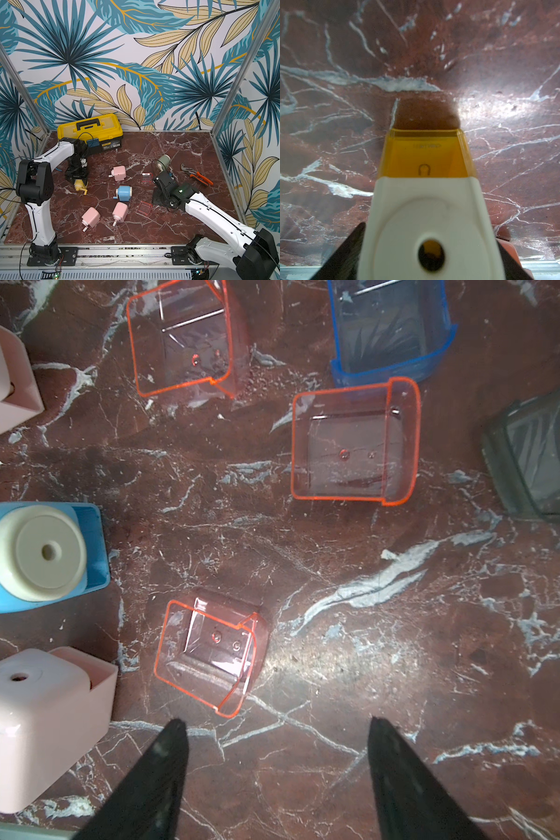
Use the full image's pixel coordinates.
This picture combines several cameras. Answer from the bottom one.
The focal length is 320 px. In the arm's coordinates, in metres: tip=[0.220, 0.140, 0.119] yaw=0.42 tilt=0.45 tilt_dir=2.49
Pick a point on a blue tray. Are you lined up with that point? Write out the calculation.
Blue tray: pixel (388, 328)
Going straight down, the gripper lands at: (316, 628)
Gap right in the picture ~ 0.037 m
Gap up in the picture ~ 0.162 m
Picture right, in the arm's axes = (cos(yaw), sin(yaw)) = (cos(0.42), sin(0.42)) = (0.913, 0.408)
Picture up, in the arm's axes = (-sin(yaw), cos(yaw)) = (-0.408, 0.913)
Move = gap right * picture right + gap up * picture up = 0.037 * (0.913, 0.408) + 0.162 * (-0.408, 0.913) = (-0.032, 0.163) m
New position = tip + move = (0.220, 0.140) + (-0.032, 0.163) = (0.188, 0.303) m
Length of the move = sqrt((-0.032)**2 + 0.163**2) = 0.166 m
Lined up (within 0.02 m)? 0.166 >= 0.02, so no
